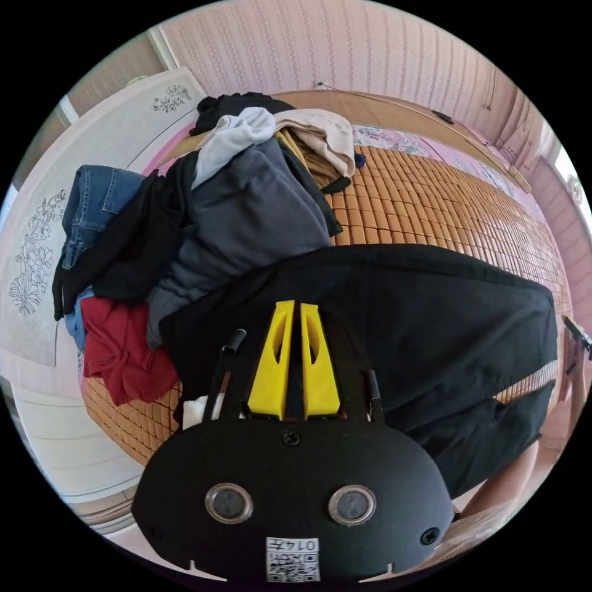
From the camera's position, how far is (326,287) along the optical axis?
22.4cm

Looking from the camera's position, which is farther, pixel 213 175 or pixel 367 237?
pixel 367 237

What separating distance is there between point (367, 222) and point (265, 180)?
0.19 m

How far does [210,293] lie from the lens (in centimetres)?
22.8

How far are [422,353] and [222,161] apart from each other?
15.04 inches

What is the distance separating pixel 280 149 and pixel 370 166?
0.911 feet

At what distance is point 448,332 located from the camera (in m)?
0.20

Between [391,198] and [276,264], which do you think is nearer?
[276,264]

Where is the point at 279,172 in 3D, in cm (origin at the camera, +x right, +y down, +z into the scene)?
(-2.5, -17.3, 19.3)

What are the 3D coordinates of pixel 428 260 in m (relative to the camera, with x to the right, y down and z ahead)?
(0.207, -0.066, 0.223)

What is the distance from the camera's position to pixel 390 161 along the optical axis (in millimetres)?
341

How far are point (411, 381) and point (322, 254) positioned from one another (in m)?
0.21

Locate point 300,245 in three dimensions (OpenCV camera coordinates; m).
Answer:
(0.004, -0.072, 0.214)

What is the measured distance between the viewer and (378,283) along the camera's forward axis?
0.746 ft

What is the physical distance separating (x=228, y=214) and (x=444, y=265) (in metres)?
0.34

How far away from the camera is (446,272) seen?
8.65 inches

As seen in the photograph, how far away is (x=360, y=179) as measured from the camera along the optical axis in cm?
32.0

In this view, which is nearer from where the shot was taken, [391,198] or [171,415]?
[171,415]

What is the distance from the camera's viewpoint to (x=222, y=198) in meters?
0.20

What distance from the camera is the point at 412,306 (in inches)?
8.59

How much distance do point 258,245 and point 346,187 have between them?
24.9 cm
